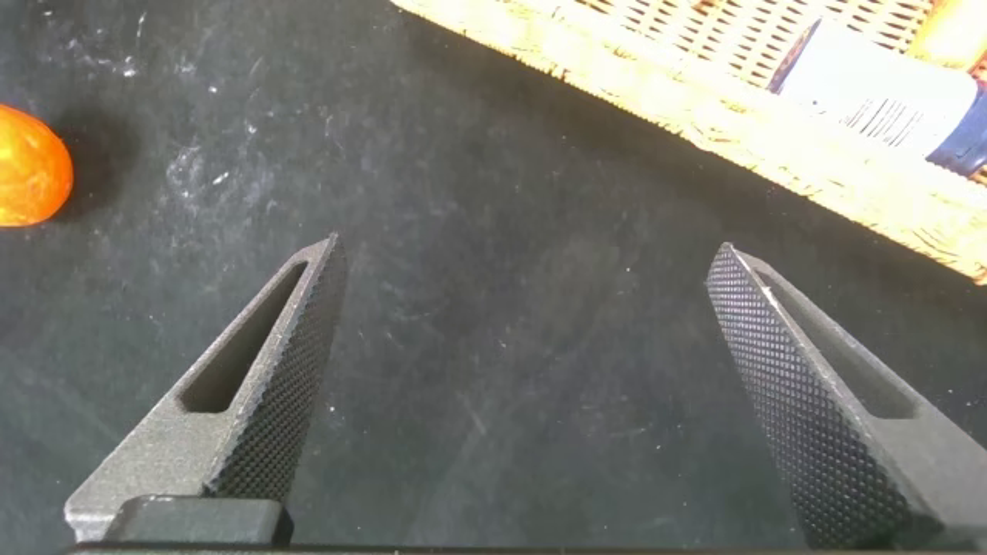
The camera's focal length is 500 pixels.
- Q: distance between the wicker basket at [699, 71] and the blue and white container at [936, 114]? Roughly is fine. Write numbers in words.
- ninety-three millimetres
